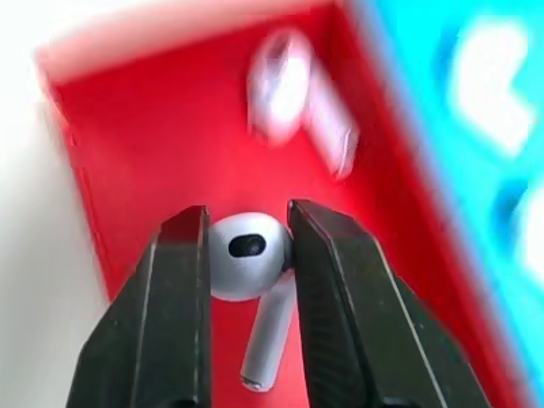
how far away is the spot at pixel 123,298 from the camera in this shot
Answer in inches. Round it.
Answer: The distance from the camera to the spot at pixel 123,298 is 3 in.
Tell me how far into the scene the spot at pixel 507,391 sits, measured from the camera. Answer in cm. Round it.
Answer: Looking through the camera, the spot at pixel 507,391 is about 14 cm away.
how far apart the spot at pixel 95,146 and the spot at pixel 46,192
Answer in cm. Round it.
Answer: Between the spot at pixel 95,146 and the spot at pixel 46,192, the distance is 2 cm.
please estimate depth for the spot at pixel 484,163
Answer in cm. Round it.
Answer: The range from the camera to the spot at pixel 484,163 is 17 cm.
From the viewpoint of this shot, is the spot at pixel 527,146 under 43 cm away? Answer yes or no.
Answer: Yes.
